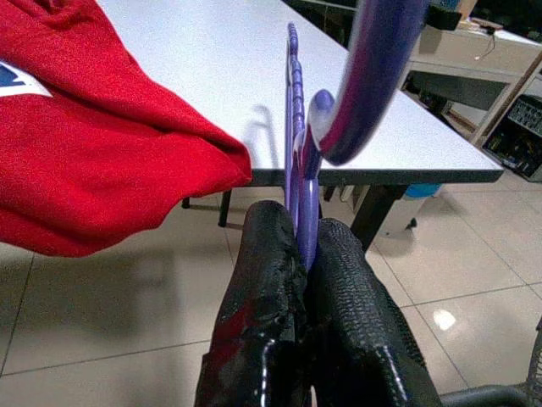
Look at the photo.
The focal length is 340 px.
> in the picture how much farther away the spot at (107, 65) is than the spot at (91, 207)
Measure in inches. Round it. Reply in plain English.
3 inches behind.
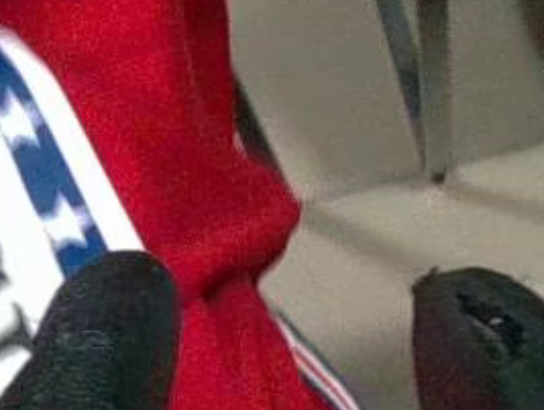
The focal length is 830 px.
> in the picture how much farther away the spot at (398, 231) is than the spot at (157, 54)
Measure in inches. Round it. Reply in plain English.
28 inches behind.
